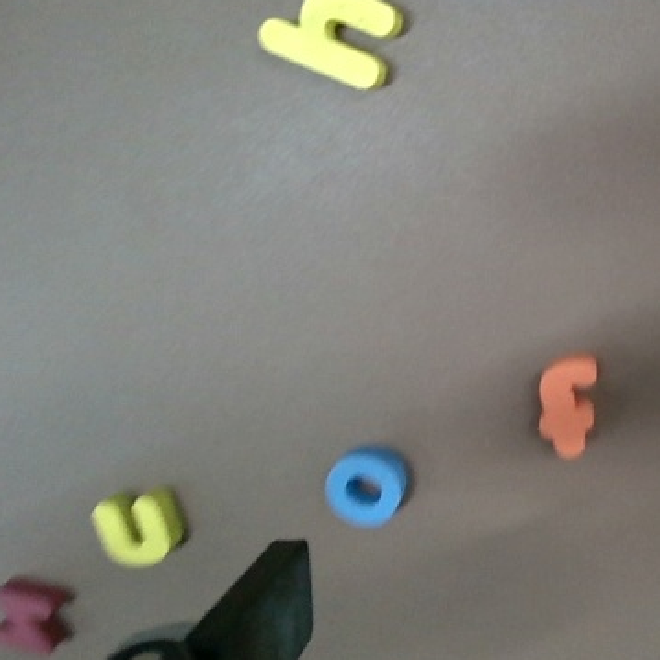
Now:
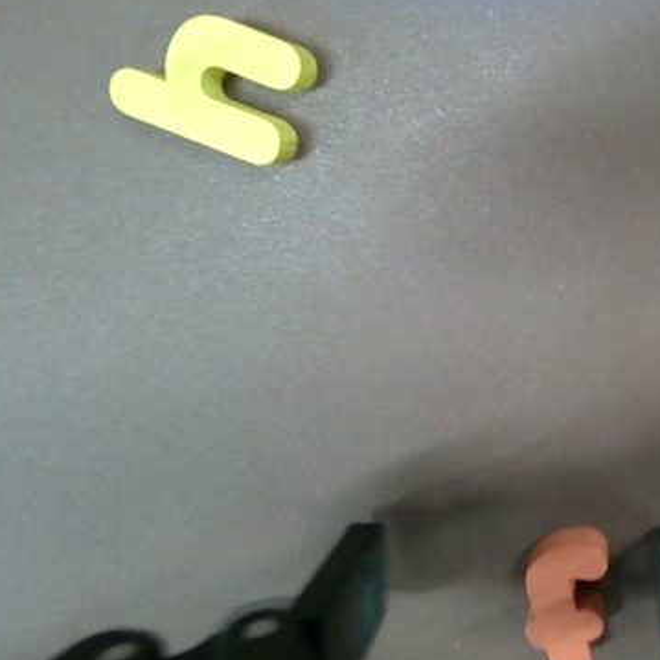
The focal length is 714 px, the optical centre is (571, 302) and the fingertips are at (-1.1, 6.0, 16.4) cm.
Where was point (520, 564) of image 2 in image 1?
[536, 378]
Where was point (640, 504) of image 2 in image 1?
[622, 338]
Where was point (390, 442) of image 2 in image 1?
[445, 289]
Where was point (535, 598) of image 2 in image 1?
[546, 402]
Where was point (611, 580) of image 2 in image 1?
[598, 386]
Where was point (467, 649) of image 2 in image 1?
[496, 442]
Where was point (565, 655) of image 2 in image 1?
[566, 444]
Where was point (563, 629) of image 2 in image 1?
[565, 425]
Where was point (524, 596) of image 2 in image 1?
[538, 400]
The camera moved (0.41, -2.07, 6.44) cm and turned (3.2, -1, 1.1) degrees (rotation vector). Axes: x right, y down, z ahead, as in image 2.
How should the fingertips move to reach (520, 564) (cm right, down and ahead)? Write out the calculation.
Same point in image 1: (536, 378)
Lens distortion: small
With the camera's turn undone = (536, 378) rotated by (-3.2, 1, -1.1) degrees = (550, 419)
Parallax in y = 419 - 564 = -145 px
Pixels from centre = 419 - 302 = 117 px
Depth = (focal length * move down - pixels from centre * move ahead) / parallax = (714 * (-2.07) - 117 * 6.44) / (-145) = (-1477.98 - 753.48) / (-145) = -2231.46 / (-145) = 15.4 cm
Right of the camera = (x - centre x) * depth / focal length = (520 - 571) * 15.4 / 714 = -1.1 cm
Down from the camera = (y - centre y) * depth / focal length = (564 - 302) * 15.4 / 714 = 5.7 cm
Offset = (right, down, depth) - fingertips = (-1.1, 5.7, 15.4) - (-1.1, 6.0, 16.4) = (0.0, -0.3, -1.0) cm
Would closing now pinch that exact spot? yes
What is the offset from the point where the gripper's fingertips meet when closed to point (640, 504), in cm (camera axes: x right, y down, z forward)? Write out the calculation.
Same point in image 1: (622, 338)
Lens distortion: small
With the camera's turn undone = (622, 338) rotated by (-3.2, 1, -1.1) degrees = (636, 377)
Parallax in y = 377 - 504 = -127 px
Pixels from centre = 377 - 302 = 75 px
Depth = (focal length * move down - pixels from centre * move ahead) / parallax = (714 * (-2.07) - 75 * 6.44) / (-127) = (-1477.98 - 483) / (-127) = -1960.98 / (-127) = 15.4 cm
Right of the camera = (x - centre x) * depth / focal length = (640 - 571) * 15.4 / 714 = 1.5 cm
Down from the camera = (y - centre y) * depth / focal length = (504 - 302) * 15.4 / 714 = 4.4 cm
Offset = (right, down, depth) - fingertips = (1.5, 4.4, 15.4) - (-1.1, 6.0, 16.4) = (2.6, -1.6, -1.0) cm
Would closing now pinch that exact spot? maybe
